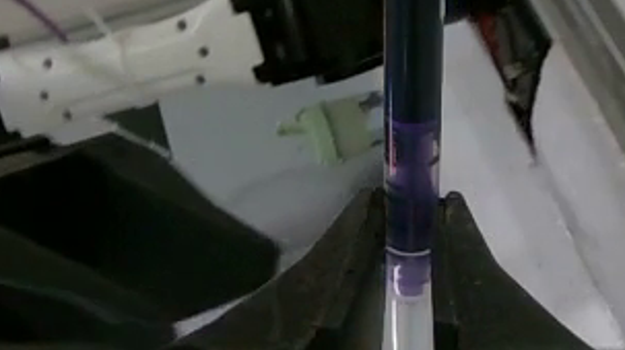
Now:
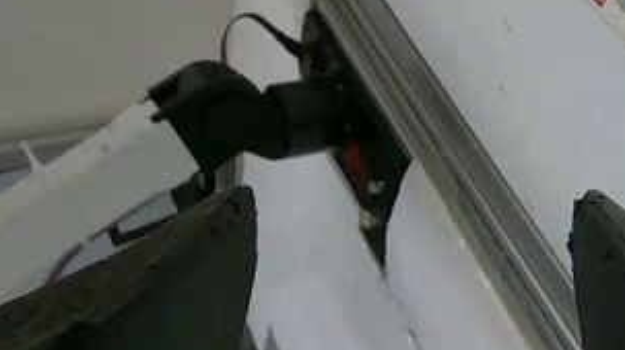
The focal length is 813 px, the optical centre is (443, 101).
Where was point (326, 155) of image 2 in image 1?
[461, 22]
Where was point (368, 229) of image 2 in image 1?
[514, 104]
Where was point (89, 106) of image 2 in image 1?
out of view
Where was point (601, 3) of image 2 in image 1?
out of view
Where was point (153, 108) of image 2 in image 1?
out of view
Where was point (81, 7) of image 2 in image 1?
out of view
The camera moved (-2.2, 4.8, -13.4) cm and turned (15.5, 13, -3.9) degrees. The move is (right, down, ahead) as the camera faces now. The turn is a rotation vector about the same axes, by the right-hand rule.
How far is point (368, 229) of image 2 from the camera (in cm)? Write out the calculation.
Same point in image 1: (514, 104)
Lens distortion: small
Corrected for the turn = (514, 104) rotated by (-15.5, -13, 3.9) degrees = (319, 330)
Disparity in y = 330 - 229 = 101 px
Pixels from centre = 330 - 101 = 229 px
Depth = (focal length * move down - pixels from centre * move ahead) / disparity = (813 * 4.8 - 229 * (-13.4)) / 101 = (3902.4 - (-3068.6)) / 101 = 6971 / 101 = 69.0 cm
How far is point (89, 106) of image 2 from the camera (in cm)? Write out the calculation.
Same point in image 1: out of view, so can't triangulate
Estimated depth ~ 92.4 cm
